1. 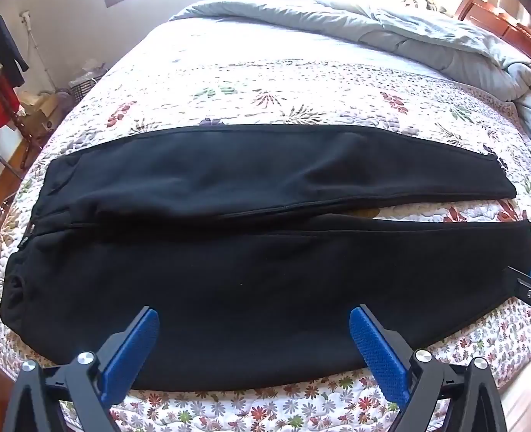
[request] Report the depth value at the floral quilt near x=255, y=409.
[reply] approx. 154 mm
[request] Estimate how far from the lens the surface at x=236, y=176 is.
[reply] approx. 278 mm
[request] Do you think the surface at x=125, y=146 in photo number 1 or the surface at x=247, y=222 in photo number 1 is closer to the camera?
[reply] the surface at x=247, y=222 in photo number 1
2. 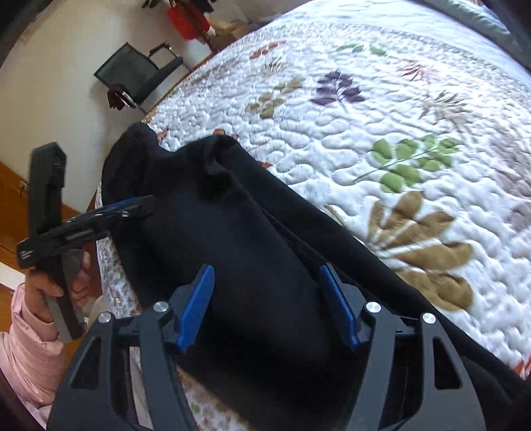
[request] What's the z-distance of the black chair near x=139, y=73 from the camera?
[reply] approx. 1126 mm
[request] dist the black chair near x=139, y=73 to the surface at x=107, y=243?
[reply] approx. 1636 mm
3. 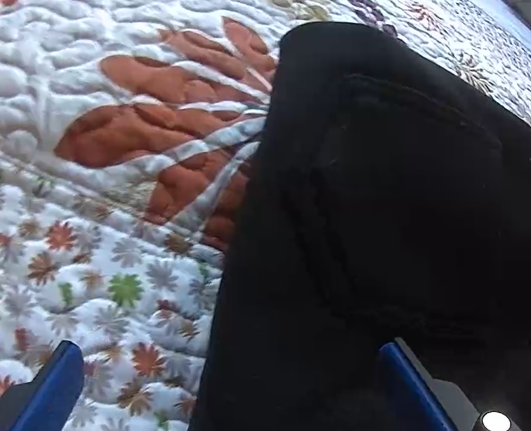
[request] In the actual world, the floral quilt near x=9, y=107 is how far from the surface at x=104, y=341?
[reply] approx. 114 mm
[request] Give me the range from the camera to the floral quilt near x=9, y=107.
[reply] approx. 145 mm
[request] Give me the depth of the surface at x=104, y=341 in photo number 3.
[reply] approx. 131 mm
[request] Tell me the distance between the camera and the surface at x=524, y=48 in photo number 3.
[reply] approx. 587 mm
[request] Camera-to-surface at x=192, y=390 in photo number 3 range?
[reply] approx. 138 mm
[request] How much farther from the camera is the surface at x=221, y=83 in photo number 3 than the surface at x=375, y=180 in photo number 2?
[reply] 50 mm
